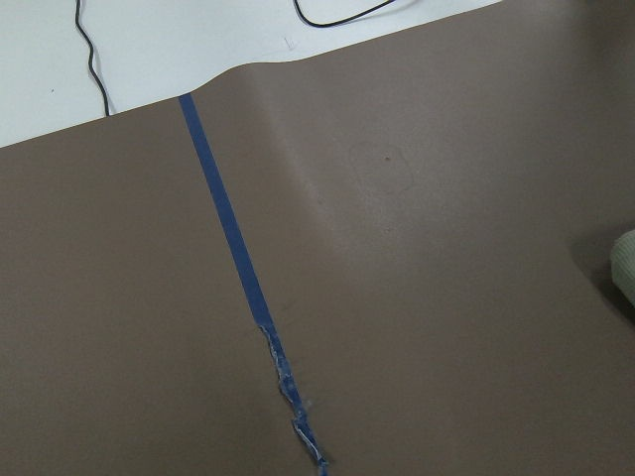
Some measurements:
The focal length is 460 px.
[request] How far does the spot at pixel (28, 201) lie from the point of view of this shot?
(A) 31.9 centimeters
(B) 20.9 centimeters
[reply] A
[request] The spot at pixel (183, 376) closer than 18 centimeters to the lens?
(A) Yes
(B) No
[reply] B
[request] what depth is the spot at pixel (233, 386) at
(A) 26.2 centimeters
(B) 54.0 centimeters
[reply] A
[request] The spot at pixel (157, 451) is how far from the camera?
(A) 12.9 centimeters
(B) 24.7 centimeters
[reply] B
